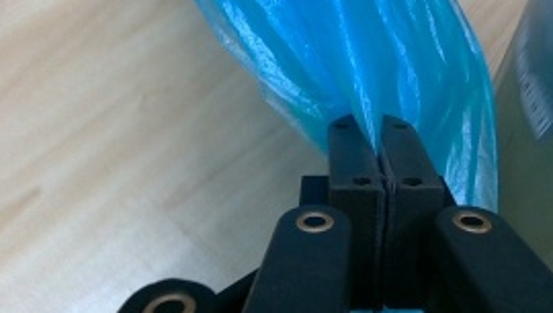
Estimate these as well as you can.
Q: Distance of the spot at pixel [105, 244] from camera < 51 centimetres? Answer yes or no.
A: Yes
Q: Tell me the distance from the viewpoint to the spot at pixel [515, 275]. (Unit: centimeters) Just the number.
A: 5.8
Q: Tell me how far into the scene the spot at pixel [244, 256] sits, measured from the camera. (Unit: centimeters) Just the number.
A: 21.4
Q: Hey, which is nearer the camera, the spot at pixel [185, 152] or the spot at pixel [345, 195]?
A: spot at pixel [345, 195]
